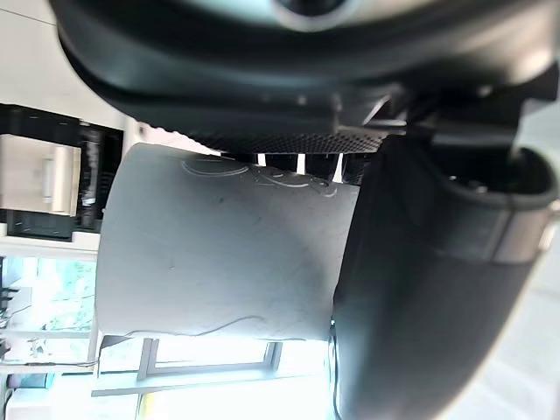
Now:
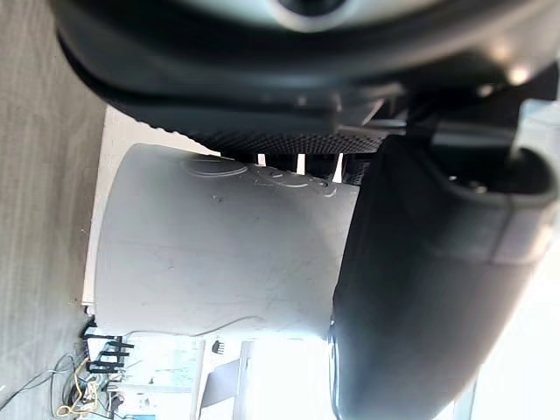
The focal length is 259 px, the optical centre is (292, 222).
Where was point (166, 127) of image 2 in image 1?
on the gripper
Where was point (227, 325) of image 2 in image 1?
moved
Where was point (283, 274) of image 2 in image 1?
moved
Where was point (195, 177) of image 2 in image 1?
moved
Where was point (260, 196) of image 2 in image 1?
moved
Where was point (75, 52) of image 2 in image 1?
on the gripper
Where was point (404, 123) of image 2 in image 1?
on the gripper
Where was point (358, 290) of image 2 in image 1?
on the gripper
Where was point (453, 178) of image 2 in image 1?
on the gripper
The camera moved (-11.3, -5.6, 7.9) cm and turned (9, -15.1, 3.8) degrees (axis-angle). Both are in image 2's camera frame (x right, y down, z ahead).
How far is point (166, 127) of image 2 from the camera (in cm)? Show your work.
In image 1: it moves with the camera, so can't triangulate
Estimated depth ≈ 6.5 cm
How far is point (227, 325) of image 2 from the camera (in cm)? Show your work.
In image 1: it moved, so can't triangulate
Estimated depth ≈ 8.6 cm
